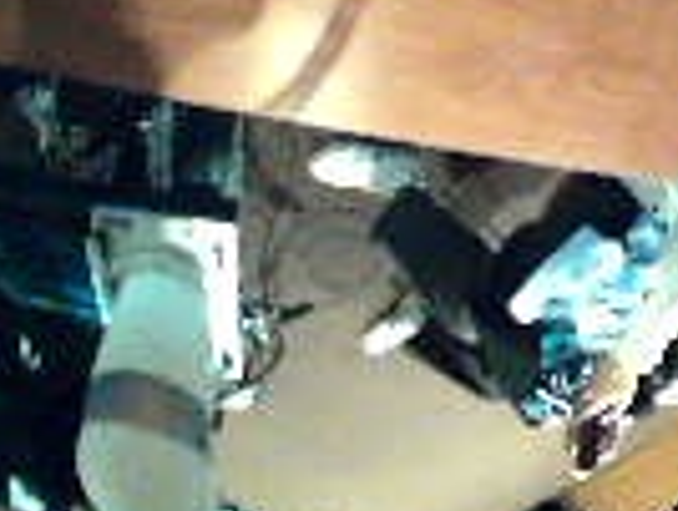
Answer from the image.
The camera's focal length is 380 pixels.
Query: I need to know: is point column 452, row 2 over 460 mm from the camera? Answer yes or no.
Result: No
Query: point column 609, row 366 vs point column 670, row 37, which is further away
Result: Point column 609, row 366
Query: I'd like to know the distance between point column 452, row 2 and point column 290, row 63. (Unit: mm)
Result: 113 mm
Query: Relative to the camera, is point column 523, row 209 nearer than point column 432, row 73? Answer yes or no.
Result: No
